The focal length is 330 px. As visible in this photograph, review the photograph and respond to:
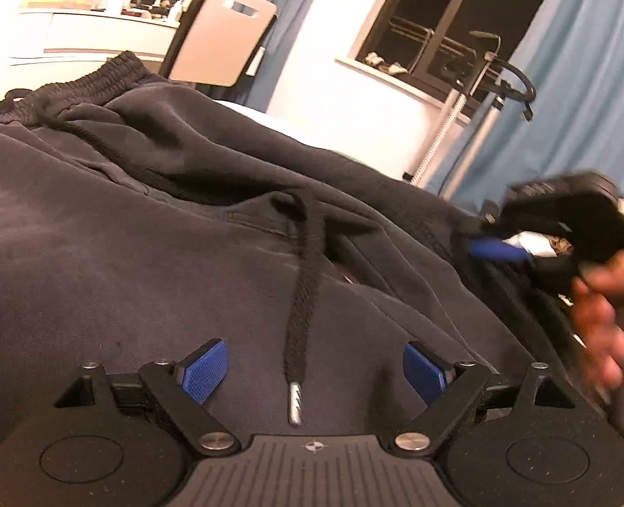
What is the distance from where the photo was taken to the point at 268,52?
1.434 meters

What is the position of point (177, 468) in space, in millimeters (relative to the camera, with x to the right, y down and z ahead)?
(-25, 40, 49)

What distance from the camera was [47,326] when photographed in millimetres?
109

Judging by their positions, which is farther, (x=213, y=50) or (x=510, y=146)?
(x=510, y=146)

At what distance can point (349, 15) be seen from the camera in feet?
4.300

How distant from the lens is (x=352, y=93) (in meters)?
1.438

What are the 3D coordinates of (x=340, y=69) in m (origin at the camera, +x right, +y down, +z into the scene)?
(0.137, -0.889, 1.428)

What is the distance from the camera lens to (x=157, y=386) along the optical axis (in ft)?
0.259

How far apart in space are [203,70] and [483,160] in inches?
43.21

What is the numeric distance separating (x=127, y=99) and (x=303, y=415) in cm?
28.2

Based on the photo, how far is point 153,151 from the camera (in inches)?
9.04

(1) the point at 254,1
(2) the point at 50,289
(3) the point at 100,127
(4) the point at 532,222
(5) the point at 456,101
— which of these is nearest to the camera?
(2) the point at 50,289

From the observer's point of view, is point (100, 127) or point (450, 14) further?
point (450, 14)

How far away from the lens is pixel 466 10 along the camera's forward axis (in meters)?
1.123

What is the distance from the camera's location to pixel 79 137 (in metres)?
0.212

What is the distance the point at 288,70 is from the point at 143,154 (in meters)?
1.577

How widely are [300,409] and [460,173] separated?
3.425 feet

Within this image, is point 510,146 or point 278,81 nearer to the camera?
point 510,146

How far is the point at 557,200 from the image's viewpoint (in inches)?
6.61

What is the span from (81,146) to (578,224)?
0.369 metres

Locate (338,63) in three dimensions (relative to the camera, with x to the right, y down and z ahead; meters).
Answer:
(0.127, -0.921, 1.420)

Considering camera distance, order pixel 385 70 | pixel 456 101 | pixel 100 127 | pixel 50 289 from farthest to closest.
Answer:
pixel 385 70 > pixel 456 101 > pixel 100 127 > pixel 50 289

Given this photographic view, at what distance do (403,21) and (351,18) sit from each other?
262 millimetres
